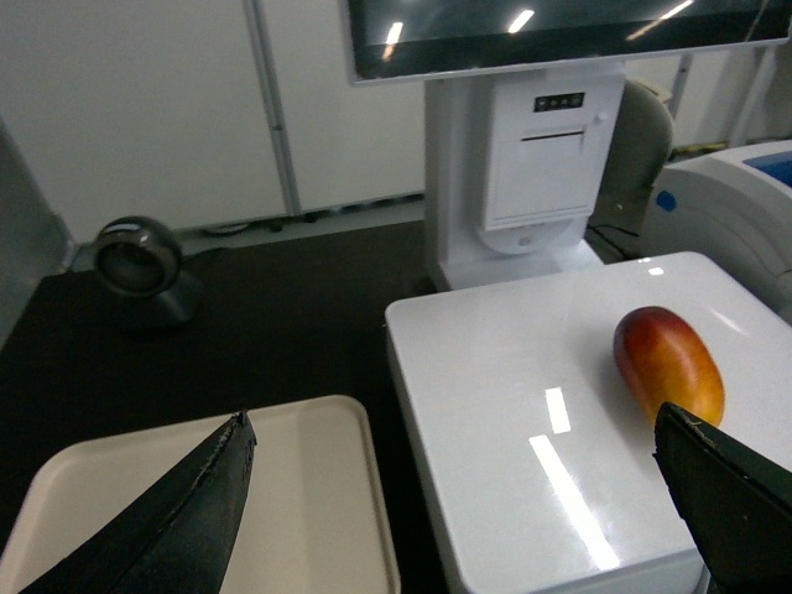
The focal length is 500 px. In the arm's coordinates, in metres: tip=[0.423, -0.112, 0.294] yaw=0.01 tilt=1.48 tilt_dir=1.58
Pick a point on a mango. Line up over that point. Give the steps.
Mango: at (668, 361)
Where the gripper would land: below the picture
Error right in the picture ≈ 0.174 m
Error up in the picture ≈ 0.191 m
Picture right, in the arm's axes = (cos(yaw), sin(yaw)) = (cos(0.01), sin(0.01)) = (1.000, 0.010)
Picture up, in the arm's axes = (-sin(yaw), cos(yaw)) = (-0.010, 1.000)
Move = error right × picture right + error up × picture up = 0.174 × (1.000, 0.010) + 0.191 × (-0.010, 1.000) = (0.172, 0.193) m
New position = tip + move = (0.423, -0.112) + (0.172, 0.193) = (0.595, 0.081) m
Length of the move = √(0.172² + 0.193²) = 0.259 m
Lined up before moving (within 0.02 m)? 0.259 ≥ 0.02, so no
